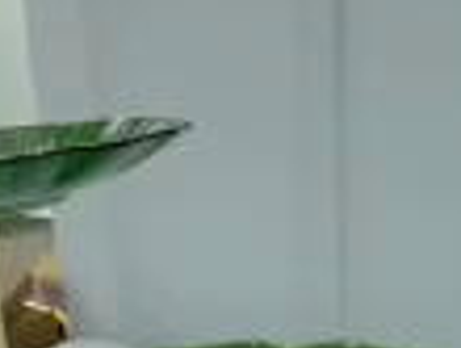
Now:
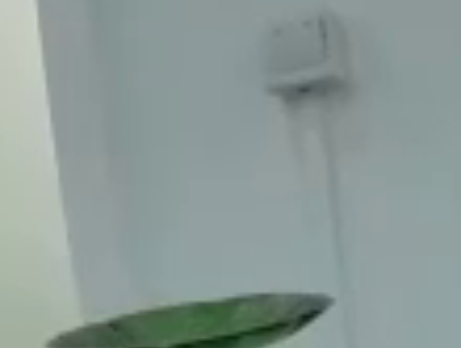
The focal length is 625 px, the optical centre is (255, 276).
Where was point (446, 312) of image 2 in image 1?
out of view
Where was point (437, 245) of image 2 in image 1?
out of view
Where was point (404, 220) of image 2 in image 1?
[426, 46]
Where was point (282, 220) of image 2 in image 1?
[270, 34]
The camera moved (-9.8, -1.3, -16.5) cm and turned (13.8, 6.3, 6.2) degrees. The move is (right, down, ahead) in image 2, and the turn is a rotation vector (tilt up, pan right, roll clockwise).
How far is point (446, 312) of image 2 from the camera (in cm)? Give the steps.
Match in image 1: out of view, so can't triangulate
Estimated depth ≈ 68.4 cm
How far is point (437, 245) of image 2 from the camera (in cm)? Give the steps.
Match in image 1: out of view, so can't triangulate
Estimated depth ≈ 67.9 cm
